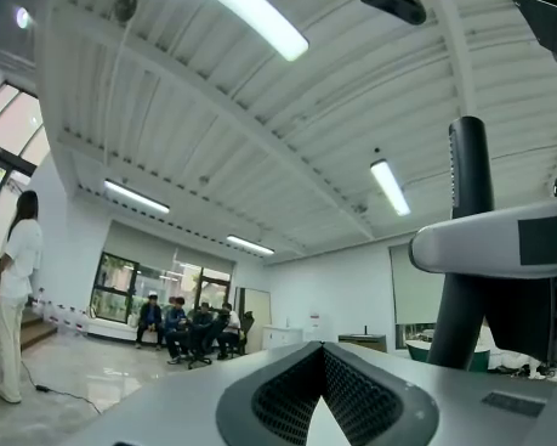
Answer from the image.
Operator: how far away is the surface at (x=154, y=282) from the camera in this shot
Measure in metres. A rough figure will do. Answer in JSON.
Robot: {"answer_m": 4.1}
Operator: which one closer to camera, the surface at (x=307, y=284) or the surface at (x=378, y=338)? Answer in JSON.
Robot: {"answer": "surface at (x=378, y=338)"}
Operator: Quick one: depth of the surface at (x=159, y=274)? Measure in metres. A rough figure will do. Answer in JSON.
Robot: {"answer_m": 4.3}
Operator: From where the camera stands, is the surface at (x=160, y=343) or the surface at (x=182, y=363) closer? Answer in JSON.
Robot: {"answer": "surface at (x=182, y=363)"}
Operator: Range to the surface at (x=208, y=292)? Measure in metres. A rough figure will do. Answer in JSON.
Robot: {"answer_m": 4.9}
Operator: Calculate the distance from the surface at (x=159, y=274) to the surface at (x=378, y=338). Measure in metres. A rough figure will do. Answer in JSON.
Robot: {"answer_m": 5.0}
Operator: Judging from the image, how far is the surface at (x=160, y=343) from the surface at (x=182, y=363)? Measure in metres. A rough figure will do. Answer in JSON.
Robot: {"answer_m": 1.3}
